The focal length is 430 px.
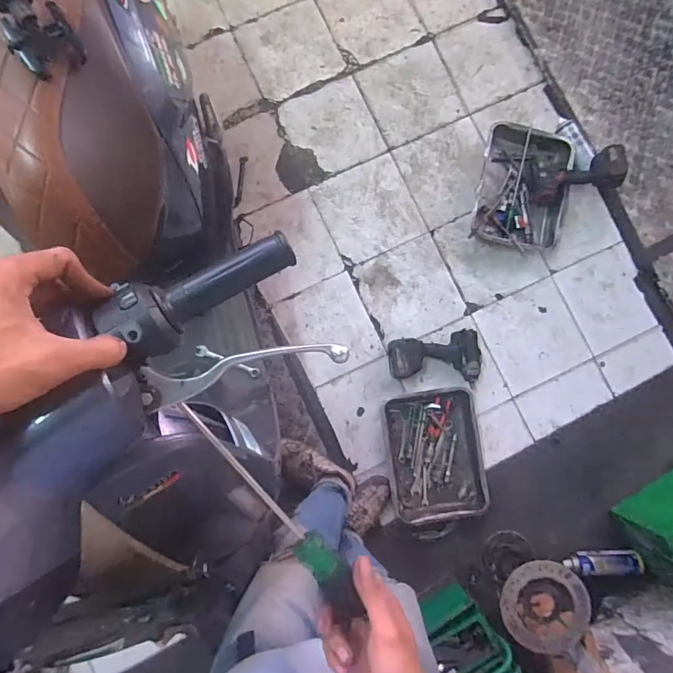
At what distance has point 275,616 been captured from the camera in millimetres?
673

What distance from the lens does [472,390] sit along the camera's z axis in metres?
1.39

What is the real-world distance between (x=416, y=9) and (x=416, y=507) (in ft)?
5.43

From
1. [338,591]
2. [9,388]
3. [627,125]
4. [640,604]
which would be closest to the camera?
[9,388]

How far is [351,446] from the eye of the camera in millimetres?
1371

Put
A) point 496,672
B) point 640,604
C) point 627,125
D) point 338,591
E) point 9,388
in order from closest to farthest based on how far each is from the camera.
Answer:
point 9,388
point 338,591
point 496,672
point 640,604
point 627,125

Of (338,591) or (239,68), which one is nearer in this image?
(338,591)

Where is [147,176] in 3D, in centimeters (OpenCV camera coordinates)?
(-33.4, -28.3, 76.6)

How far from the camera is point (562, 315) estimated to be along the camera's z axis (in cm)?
142.1

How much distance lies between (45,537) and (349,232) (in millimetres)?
1219

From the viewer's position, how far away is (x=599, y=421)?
4.618 ft

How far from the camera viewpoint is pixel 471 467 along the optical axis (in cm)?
135.2

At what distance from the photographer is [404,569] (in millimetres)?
1583

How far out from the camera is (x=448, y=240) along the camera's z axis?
4.648 feet

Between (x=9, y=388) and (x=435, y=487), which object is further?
(x=435, y=487)

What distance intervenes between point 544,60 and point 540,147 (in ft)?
0.98

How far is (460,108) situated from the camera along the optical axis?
1461 millimetres

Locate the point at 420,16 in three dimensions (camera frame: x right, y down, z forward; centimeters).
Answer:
(28.6, -108.8, 147.3)

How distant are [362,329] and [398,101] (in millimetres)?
784

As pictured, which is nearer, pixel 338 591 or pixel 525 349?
pixel 338 591

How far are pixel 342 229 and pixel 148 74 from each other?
29.18 inches

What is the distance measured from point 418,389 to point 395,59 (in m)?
1.12

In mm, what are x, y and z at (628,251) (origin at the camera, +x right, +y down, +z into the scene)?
(968, -283, 1437)
